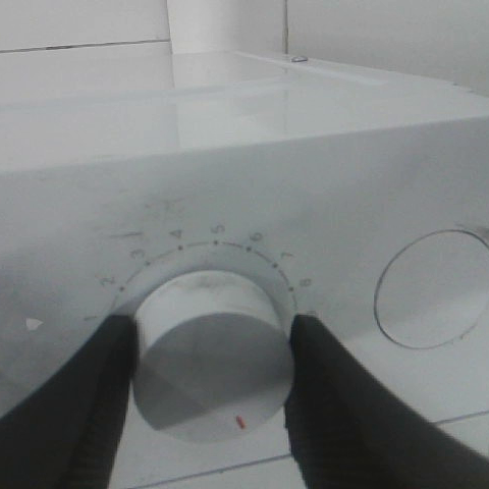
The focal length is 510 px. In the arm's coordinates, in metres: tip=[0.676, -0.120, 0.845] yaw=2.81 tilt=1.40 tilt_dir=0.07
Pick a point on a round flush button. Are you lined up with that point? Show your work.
Round flush button: at (435, 288)
Where the gripper would land if lowered straight down: (365, 332)
Offset right in the picture: about -0.005 m (as if seen from straight overhead; perspective puts the point's pixel right of the landing spot)
Offset up in the picture: about 0.007 m
Picture right, in the arm's axes = (cos(yaw), sin(yaw)) = (cos(2.81), sin(2.81)) = (-0.946, 0.326)
Picture up, in the arm's axes = (-sin(yaw), cos(yaw)) = (-0.326, -0.946)
Move = offset right * picture right + offset up * picture up = -0.005 * (-0.946, 0.326) + 0.007 * (-0.326, -0.946) = (0.002, -0.008) m
Target = tip + move = (0.676, -0.120) + (0.002, -0.008) = (0.678, -0.128) m
Distance to move = sqrt(0.002^2 + (-0.008)^2) = 0.008 m
Lined up (within 0.02 m)? 0.008 < 0.02, so yes
